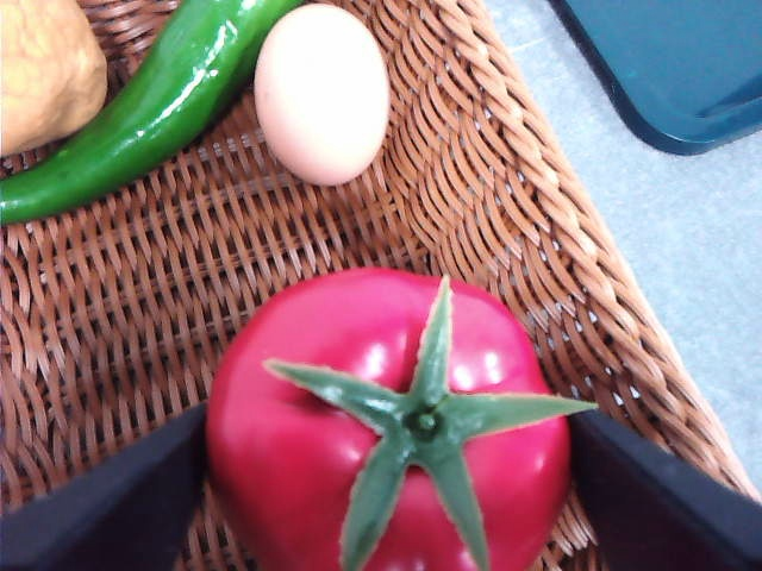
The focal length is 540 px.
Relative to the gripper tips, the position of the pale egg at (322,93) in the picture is higher.
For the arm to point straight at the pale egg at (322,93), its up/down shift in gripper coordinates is 3 inches up.
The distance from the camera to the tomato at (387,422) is 4 inches.
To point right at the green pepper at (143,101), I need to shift 3 inches left and 3 inches up.
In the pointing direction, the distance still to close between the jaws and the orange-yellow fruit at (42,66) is 2 inches.
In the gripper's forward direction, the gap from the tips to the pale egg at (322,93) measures 3 inches.
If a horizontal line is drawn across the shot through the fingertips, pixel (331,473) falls below it.
